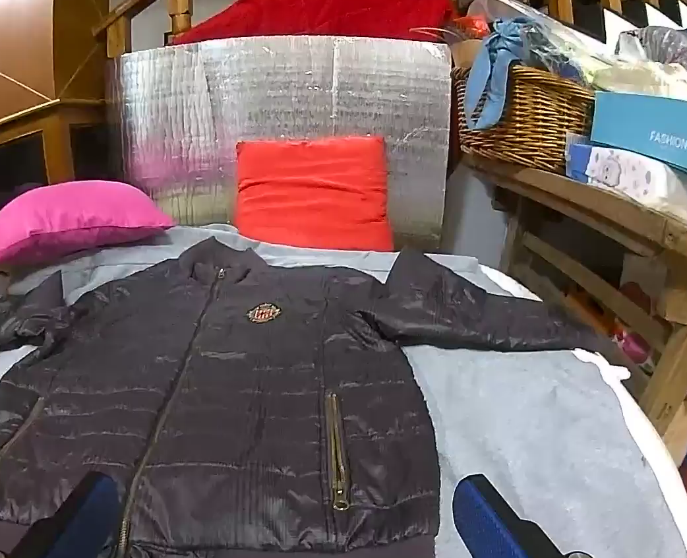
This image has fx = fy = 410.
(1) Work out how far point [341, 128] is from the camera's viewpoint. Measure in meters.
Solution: I'd estimate 1.104 m.
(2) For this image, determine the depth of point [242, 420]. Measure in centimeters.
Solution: Close to 36.0 cm.
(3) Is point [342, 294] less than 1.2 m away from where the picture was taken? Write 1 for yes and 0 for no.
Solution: 1
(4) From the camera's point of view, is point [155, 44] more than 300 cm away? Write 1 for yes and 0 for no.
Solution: 0
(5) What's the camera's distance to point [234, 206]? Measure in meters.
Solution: Point [234, 206] sits about 1.177 m away.
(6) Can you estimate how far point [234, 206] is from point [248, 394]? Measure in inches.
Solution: It's about 34.6 in.
